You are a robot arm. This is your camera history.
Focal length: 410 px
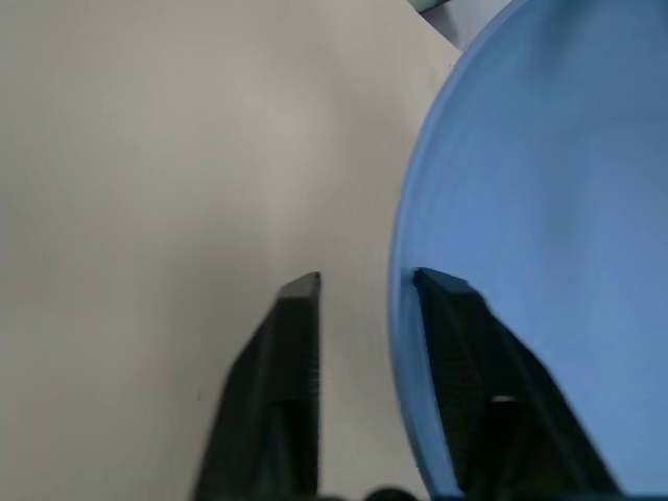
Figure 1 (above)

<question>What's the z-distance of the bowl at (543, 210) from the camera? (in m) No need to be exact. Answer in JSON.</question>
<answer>{"estimate_m": 0.12}</answer>
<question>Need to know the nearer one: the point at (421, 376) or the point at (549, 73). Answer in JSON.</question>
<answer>{"estimate": "point at (421, 376)"}</answer>
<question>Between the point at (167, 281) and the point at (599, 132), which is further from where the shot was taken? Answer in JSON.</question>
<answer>{"estimate": "point at (167, 281)"}</answer>
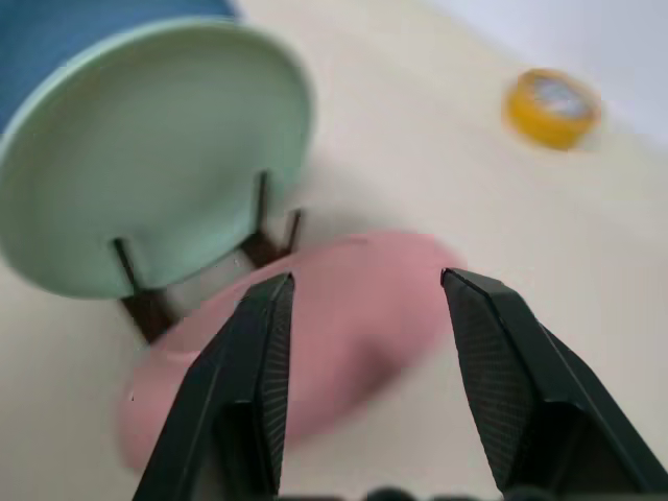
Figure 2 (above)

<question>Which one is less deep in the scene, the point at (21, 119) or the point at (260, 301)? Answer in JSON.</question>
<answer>{"estimate": "point at (260, 301)"}</answer>
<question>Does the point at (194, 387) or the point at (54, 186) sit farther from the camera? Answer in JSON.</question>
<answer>{"estimate": "point at (54, 186)"}</answer>
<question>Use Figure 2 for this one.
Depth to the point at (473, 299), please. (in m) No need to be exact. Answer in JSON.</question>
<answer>{"estimate_m": 0.08}</answer>
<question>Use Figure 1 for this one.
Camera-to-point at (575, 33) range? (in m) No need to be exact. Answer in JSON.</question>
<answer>{"estimate_m": 0.11}</answer>
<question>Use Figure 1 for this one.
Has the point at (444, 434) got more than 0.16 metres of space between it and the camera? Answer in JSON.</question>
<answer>{"estimate": false}</answer>
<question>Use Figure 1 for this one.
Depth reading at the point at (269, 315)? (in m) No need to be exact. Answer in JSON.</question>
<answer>{"estimate_m": 0.08}</answer>
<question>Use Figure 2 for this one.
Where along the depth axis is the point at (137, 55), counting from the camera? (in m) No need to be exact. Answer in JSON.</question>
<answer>{"estimate_m": 0.17}</answer>
